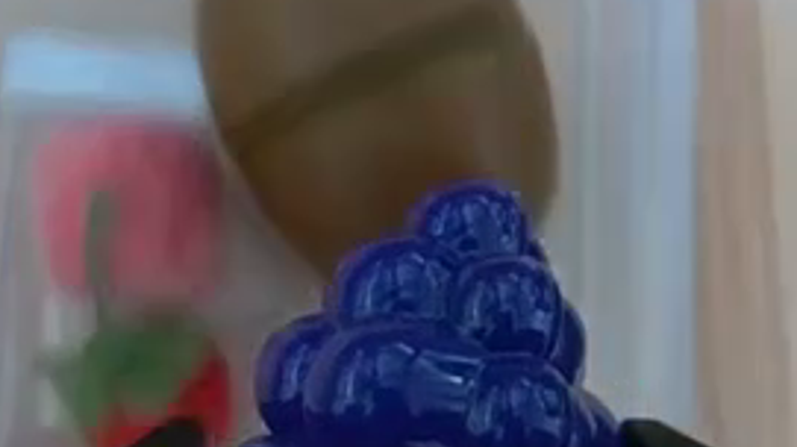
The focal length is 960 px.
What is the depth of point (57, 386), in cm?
16.6
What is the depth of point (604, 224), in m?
0.181
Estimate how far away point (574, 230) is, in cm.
18.0
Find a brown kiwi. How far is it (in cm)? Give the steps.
Location: (374, 74)
Endpoints: (213, 100), (523, 18)
Span in the image = √((523 − 213)² + (100 − 18)²) = 321 px
Actual span ≈ 4.8 cm
Distance = focal length × actual span / span in the image = 960 × 4.8 / 321 = 14.4 cm
